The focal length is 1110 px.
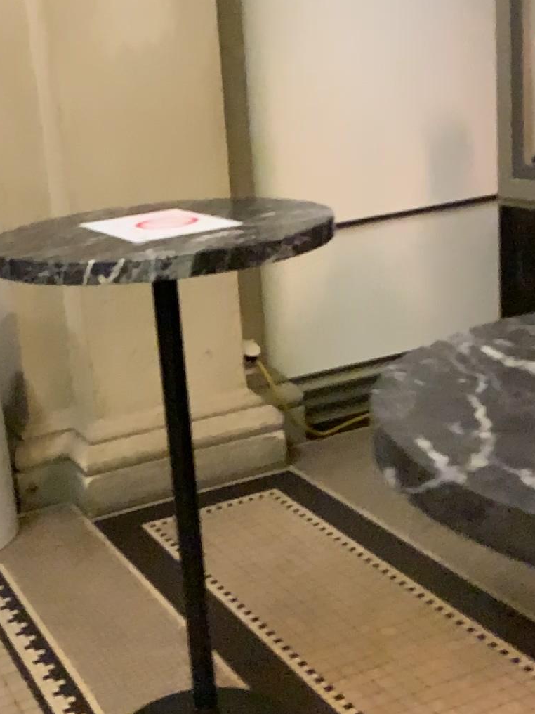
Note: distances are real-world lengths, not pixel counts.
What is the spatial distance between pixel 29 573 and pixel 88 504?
429mm

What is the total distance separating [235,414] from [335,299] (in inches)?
26.8

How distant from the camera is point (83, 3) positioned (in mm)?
3256

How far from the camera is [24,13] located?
320 cm

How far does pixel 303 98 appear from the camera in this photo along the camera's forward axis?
13.0 ft

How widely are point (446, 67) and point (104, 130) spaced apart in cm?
152

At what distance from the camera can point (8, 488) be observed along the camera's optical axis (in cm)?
364

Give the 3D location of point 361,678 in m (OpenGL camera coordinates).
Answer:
(0.21, -0.73, -2.57)

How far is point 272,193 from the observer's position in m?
4.02

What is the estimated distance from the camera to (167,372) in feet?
7.56

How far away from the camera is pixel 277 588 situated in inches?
118

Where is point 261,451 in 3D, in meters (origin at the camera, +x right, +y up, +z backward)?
(-0.02, -0.32, -3.80)

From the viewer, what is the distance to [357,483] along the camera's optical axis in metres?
3.64

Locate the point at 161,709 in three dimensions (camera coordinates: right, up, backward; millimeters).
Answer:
(-232, -774, -2432)

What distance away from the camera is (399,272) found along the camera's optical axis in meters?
4.33
